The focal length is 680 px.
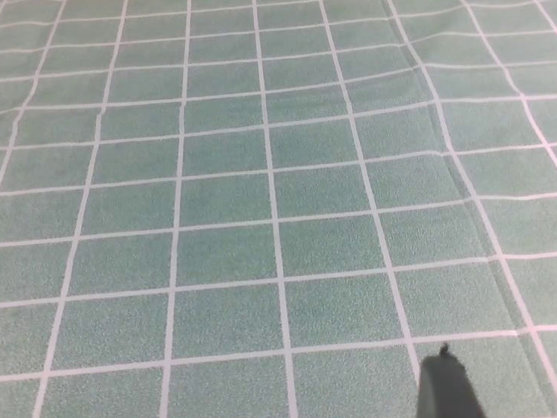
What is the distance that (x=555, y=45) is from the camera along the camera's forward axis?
443 millimetres

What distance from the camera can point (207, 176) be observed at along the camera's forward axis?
0.36 m

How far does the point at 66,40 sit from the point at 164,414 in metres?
0.34

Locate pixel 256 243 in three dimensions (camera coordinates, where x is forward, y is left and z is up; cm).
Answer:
(31.8, 1.0, -1.6)

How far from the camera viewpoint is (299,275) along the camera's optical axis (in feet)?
0.98

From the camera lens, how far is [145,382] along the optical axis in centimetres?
26.4

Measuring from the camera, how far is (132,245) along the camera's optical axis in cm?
32.6

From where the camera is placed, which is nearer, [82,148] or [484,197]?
[484,197]

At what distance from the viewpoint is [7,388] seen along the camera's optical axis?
0.883 ft

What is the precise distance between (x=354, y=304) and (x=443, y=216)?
0.230 ft

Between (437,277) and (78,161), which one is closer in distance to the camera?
(437,277)

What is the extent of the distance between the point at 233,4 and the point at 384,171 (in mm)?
230

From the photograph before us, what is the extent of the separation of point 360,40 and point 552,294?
0.24m

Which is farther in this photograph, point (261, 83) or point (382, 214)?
point (261, 83)

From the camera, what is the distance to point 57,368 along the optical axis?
0.27 m

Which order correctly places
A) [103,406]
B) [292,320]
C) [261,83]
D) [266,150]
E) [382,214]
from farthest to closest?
[261,83] → [266,150] → [382,214] → [292,320] → [103,406]

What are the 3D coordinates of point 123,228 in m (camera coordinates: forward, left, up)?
(0.337, 0.077, -0.010)

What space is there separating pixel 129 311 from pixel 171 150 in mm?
118

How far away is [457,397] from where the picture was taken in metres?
0.10

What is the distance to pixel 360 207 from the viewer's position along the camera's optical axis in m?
0.33

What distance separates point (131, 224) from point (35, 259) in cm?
4.8

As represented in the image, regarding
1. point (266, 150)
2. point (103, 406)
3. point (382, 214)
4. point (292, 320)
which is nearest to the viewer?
point (103, 406)

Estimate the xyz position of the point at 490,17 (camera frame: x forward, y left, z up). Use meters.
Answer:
(0.476, -0.143, 0.129)
